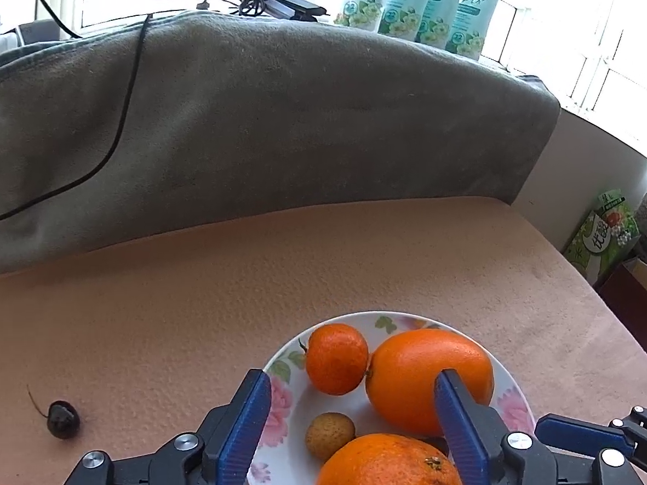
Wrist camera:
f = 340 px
Is the claim 'the peach cloth at (139, 319) is not on the right side of the photo' correct? -> Yes
To push the flowered white plate at (515, 411) off the farther of the photo's left and right edges, which side of it do I poke, left or right? -> Right
